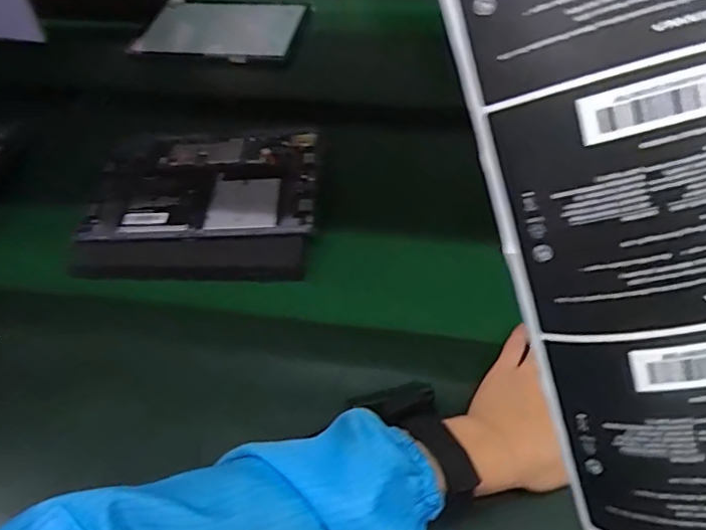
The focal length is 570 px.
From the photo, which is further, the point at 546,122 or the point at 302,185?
the point at 302,185

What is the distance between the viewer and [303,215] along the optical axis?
0.587m

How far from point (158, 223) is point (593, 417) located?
505mm

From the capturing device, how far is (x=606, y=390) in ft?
0.647

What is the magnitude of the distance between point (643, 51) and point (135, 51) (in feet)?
3.033

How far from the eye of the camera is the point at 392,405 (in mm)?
426

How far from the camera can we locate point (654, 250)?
17.8 cm

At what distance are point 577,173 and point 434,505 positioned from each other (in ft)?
0.856

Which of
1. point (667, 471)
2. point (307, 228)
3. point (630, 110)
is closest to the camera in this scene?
point (630, 110)

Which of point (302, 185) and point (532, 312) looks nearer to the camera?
point (532, 312)

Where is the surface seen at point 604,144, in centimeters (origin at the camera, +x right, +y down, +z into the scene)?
(7.7, -3.7, 17.5)

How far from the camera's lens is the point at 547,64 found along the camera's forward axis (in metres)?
0.177

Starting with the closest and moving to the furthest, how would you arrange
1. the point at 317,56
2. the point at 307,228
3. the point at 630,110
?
the point at 630,110
the point at 307,228
the point at 317,56

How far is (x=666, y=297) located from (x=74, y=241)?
1.896 ft

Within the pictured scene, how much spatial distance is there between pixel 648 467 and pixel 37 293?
599mm

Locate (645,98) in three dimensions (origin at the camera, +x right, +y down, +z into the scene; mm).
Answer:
(87, -50, 170)

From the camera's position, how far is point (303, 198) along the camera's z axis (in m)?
0.604

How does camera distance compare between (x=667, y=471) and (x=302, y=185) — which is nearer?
(x=667, y=471)

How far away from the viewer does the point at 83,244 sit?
60.3 cm

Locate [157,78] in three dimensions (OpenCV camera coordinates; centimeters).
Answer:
(-30.8, -29.2, 88.6)

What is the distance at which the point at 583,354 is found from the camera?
19.9 cm

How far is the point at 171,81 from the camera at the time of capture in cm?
86.7

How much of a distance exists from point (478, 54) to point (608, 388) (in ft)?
0.396
